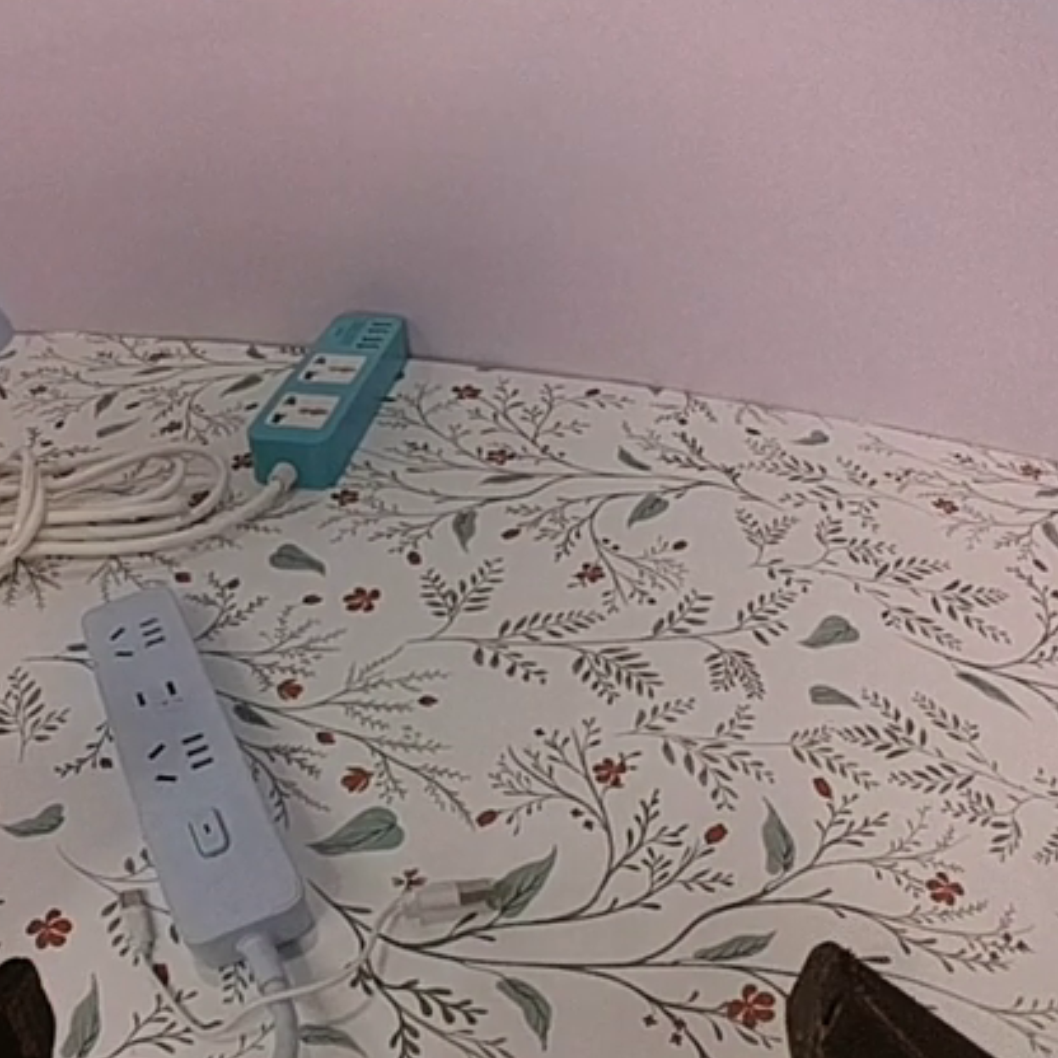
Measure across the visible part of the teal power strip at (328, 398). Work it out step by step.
Actual size ≈ 5.7 cm
Edge pixels: (288, 375), (370, 422)
Size in pixels = √((370 - 288)² + (422 - 375)²) = 95 px
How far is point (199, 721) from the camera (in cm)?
31.6
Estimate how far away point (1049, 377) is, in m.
0.425
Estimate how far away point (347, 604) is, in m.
0.399
